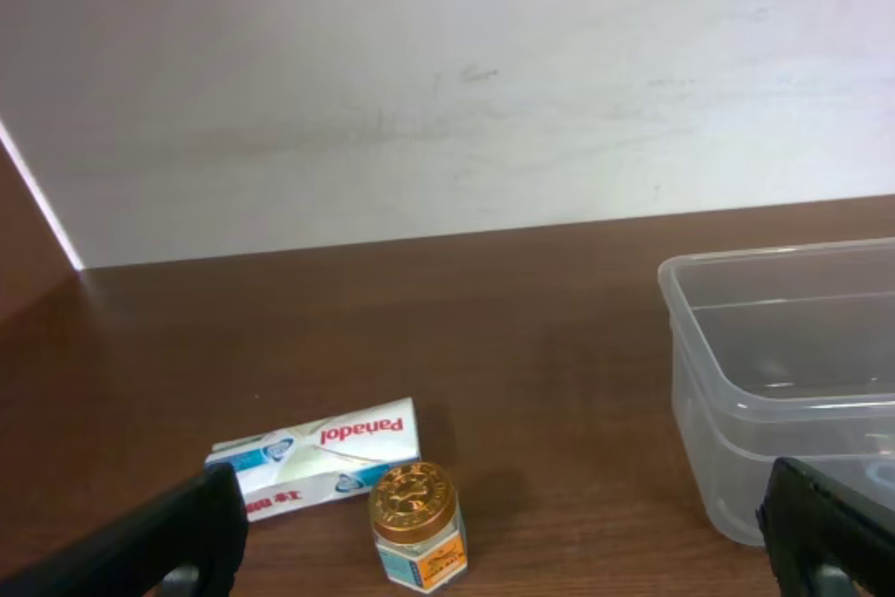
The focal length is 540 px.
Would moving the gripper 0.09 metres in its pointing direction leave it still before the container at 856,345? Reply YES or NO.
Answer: YES
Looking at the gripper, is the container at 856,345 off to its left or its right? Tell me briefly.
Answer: Should be right.
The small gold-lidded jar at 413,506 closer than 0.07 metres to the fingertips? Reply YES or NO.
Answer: NO
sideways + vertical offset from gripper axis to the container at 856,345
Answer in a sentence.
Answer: Move the gripper 0.211 metres right and 0.096 metres down.
